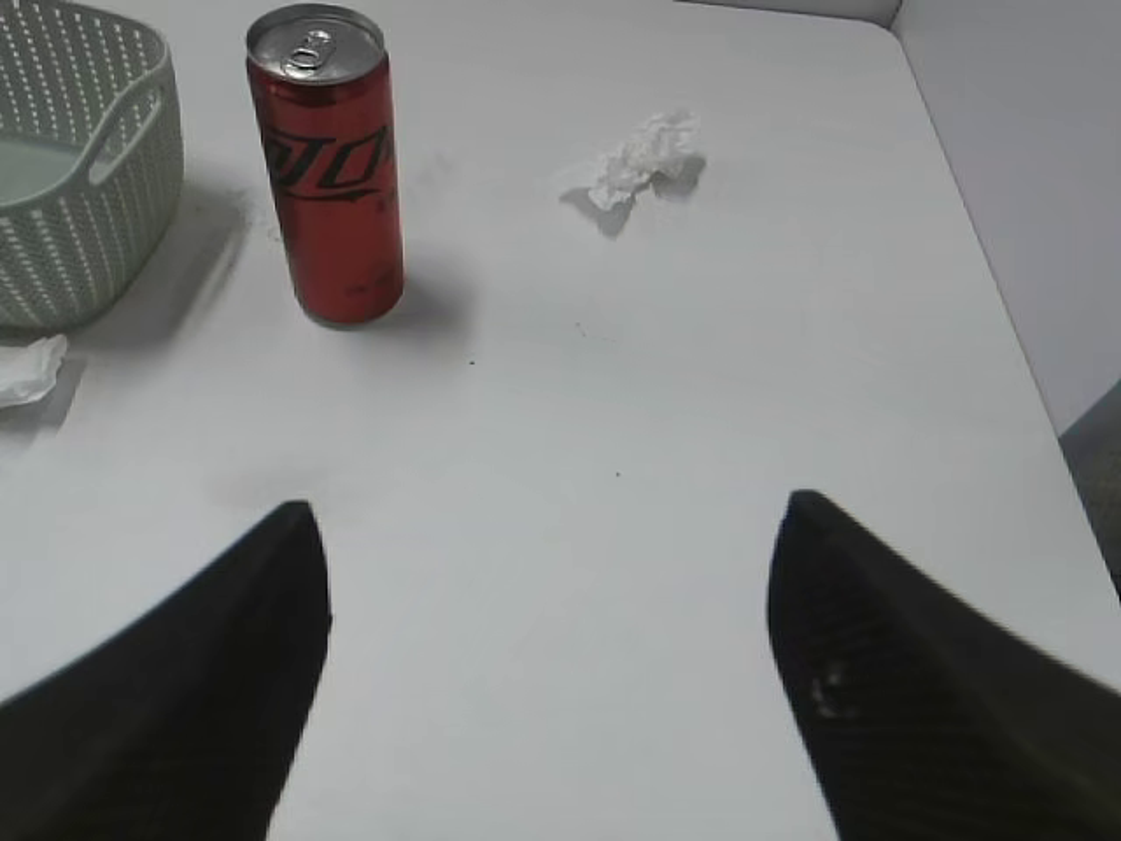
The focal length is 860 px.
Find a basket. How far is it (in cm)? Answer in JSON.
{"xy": [79, 193], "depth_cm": 36.9}
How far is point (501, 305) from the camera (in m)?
0.460
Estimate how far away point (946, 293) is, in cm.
49.5
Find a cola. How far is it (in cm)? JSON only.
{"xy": [331, 172], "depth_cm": 36.4}
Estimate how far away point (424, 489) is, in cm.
38.9
